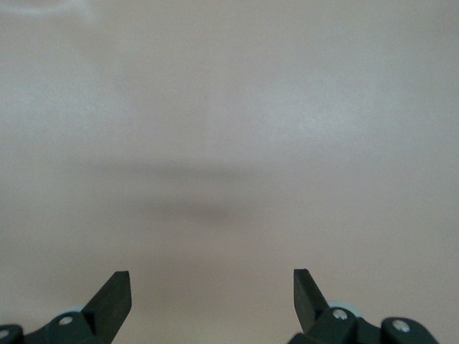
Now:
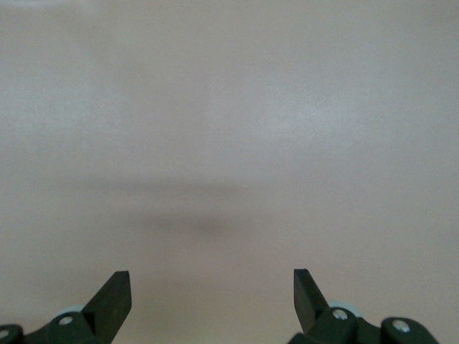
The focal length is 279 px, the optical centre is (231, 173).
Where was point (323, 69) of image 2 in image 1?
[324, 82]
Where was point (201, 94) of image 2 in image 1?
[201, 104]
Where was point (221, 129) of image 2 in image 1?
[221, 140]
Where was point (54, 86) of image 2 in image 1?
[56, 94]
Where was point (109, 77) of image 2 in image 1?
[109, 85]
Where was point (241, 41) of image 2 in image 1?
[242, 51]
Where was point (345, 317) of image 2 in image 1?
on the gripper
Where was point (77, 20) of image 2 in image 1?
[78, 28]
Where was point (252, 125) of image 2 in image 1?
[251, 137]
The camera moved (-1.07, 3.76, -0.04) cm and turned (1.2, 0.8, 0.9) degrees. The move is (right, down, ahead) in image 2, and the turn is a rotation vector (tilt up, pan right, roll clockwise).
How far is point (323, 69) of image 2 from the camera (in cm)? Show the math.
In image 1: (324, 82)
Lens distortion: small
Without the rotation = (324, 82) rotated by (-1.2, -0.8, -0.9) degrees = (318, 87)
Parallax in y = 87 − 69 = 18 px
Pixels from centre = 87 − 173 = -86 px
Depth = (focal length × move down − pixels from centre × move ahead) ÷ parallax = (279 × 3.76 − (-86) × (-0.04)) ÷ 18 = (1049.04 − 3.44) ÷ 18 = 1045.6 ÷ 18 = 58.1 cm
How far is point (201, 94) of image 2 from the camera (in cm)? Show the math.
In image 1: (201, 104)
Lens distortion: small
Without the rotation = (201, 104) rotated by (-1.2, -0.8, -0.9) degrees = (196, 111)
Parallax in y = 111 − 94 = 17 px
Pixels from centre = 111 − 173 = -62 px
Depth = (focal length × move down − pixels from centre × move ahead) ÷ parallax = (279 × 3.76 − (-62) × (-0.04)) ÷ 17 = (1049.04 − 2.48) ÷ 17 = 1046.56 ÷ 17 = 61.6 cm
